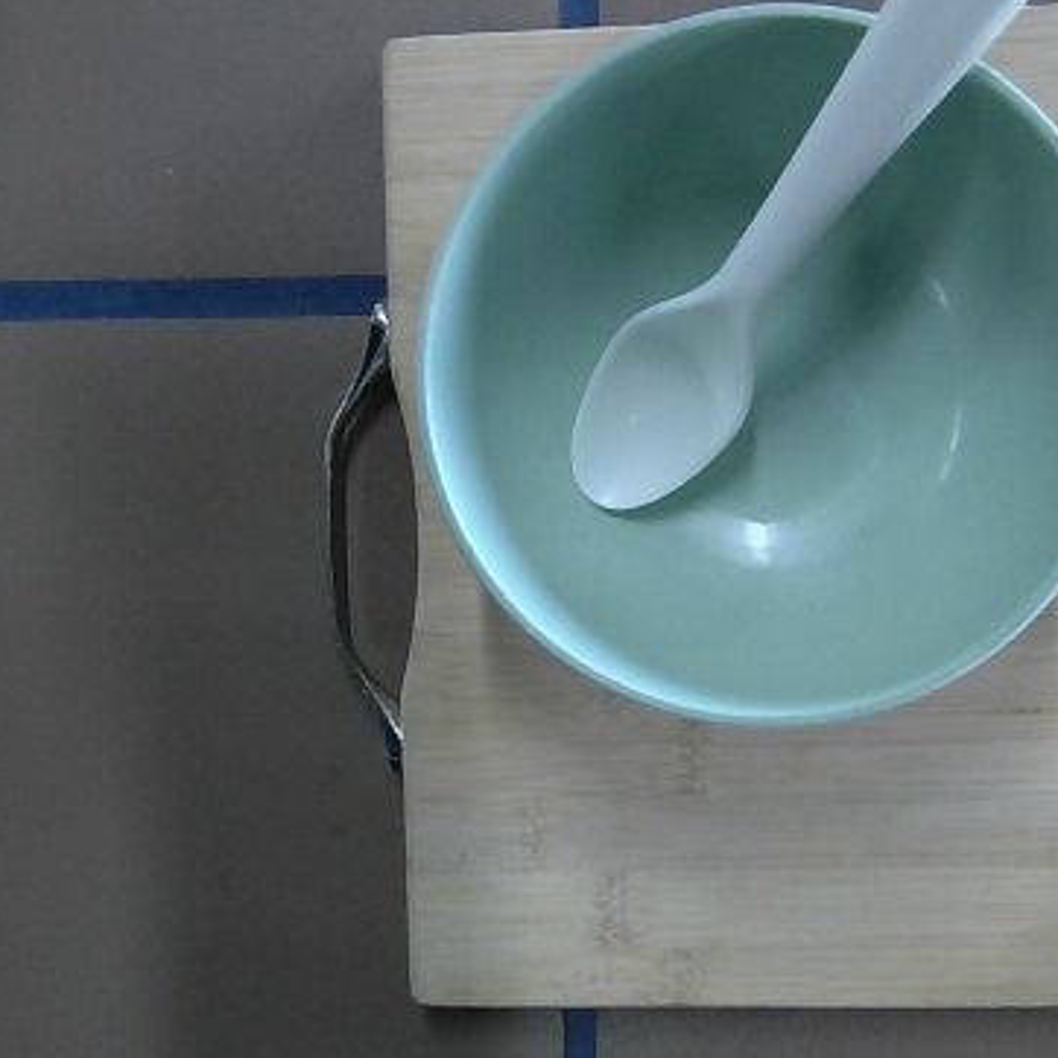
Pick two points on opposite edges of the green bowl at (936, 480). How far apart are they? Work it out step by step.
Actual size ≈ 13.5 cm
Edge pixels: (780, 7), (780, 723)
Size in the image = 723 − 7 = 716 px
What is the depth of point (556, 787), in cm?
33.4
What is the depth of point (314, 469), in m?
0.350
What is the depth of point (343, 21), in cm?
34.4
